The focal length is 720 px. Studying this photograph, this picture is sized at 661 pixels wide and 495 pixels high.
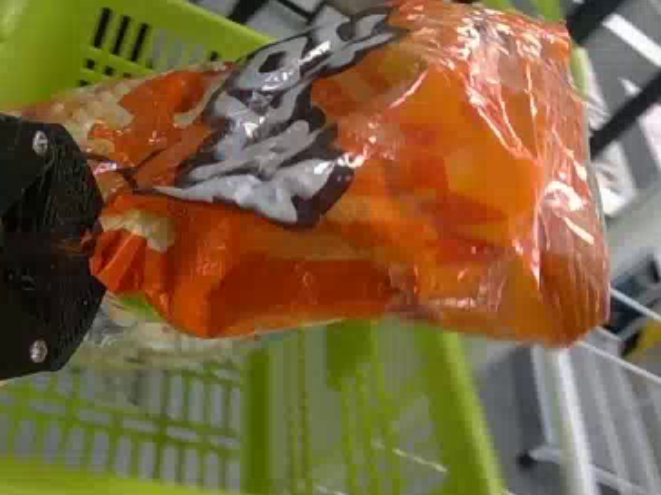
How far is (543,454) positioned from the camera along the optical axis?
67.82 inches

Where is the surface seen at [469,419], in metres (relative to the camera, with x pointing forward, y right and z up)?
(0.335, 0.065, -0.081)

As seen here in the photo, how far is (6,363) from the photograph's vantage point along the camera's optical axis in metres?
0.136

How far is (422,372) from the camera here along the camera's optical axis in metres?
0.370

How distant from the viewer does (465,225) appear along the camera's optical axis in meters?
0.157

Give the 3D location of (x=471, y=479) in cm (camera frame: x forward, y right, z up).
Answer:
(31.6, 6.3, -10.3)

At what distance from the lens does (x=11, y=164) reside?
136 millimetres

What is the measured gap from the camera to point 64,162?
6.01 inches

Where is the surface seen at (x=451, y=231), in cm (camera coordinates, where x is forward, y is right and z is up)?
(15.7, 2.7, 0.4)

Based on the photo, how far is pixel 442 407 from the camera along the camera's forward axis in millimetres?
350

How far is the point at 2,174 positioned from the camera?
0.437 ft

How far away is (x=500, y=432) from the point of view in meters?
1.772
